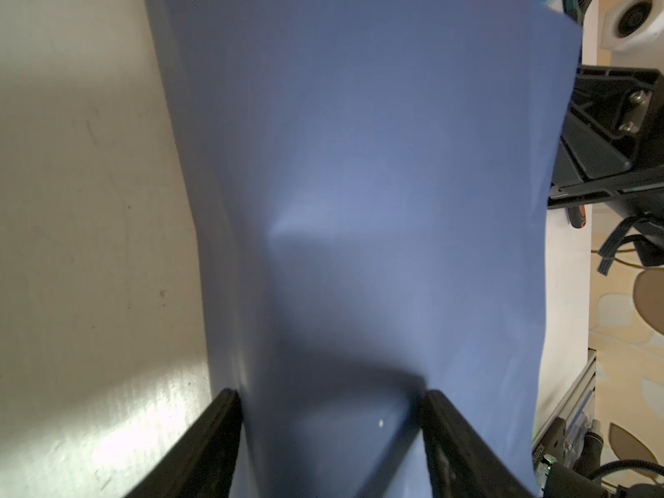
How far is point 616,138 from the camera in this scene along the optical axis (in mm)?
167

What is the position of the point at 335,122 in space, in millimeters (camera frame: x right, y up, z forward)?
(1, 27, 64)

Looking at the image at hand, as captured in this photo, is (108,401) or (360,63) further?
(108,401)

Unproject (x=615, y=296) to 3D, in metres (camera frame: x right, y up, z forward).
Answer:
(0.527, -0.082, 0.512)

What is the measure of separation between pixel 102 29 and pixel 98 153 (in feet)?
0.131

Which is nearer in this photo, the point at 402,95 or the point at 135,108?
the point at 402,95

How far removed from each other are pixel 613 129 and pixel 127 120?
0.264 m

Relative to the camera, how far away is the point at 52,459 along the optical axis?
0.314 ft

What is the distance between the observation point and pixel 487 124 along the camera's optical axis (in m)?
0.087

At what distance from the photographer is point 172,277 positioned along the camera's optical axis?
0.114 m

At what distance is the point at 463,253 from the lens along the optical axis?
0.290ft

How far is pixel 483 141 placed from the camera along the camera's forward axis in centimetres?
8.7

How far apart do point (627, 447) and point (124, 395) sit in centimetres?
83.6

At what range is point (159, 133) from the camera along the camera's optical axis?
0.353 feet

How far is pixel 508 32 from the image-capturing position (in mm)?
84

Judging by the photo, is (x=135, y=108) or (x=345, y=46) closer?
(x=345, y=46)

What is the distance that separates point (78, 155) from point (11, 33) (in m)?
0.035
